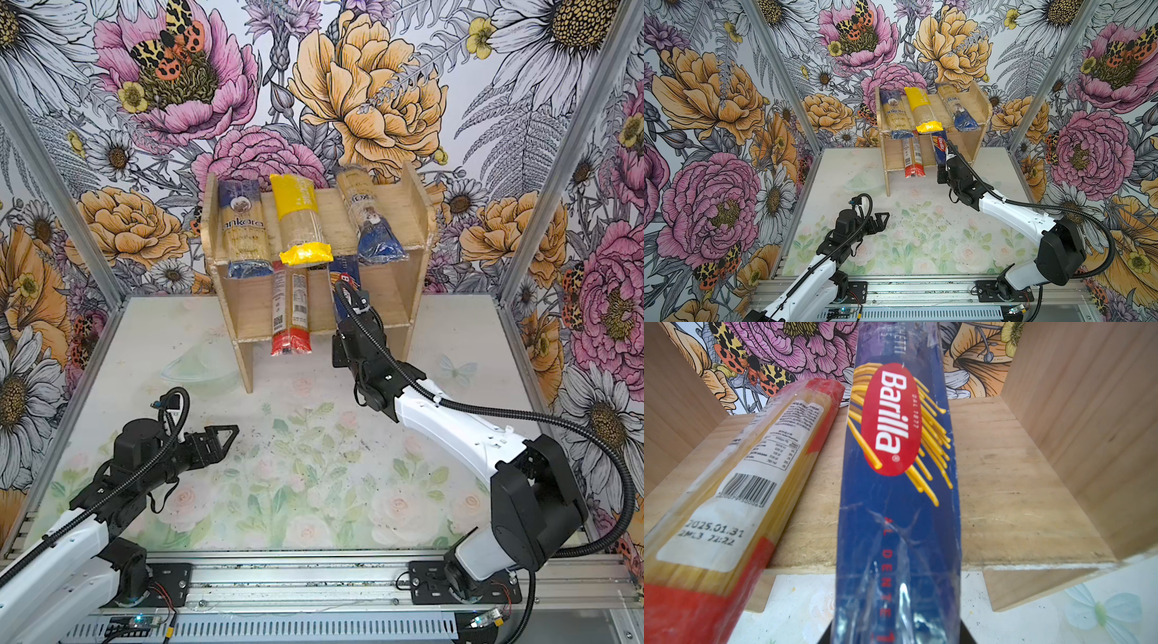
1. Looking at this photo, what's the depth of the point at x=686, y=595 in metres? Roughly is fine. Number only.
0.09
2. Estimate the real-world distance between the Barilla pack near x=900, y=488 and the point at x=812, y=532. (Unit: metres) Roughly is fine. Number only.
0.09
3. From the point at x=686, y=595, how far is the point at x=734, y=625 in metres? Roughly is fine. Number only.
0.03
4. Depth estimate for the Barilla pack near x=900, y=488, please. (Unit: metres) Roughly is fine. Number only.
0.07
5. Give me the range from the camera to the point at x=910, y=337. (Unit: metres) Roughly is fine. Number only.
0.12
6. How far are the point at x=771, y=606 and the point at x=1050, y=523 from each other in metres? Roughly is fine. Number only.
0.40
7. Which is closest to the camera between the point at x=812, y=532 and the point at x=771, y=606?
point at x=812, y=532
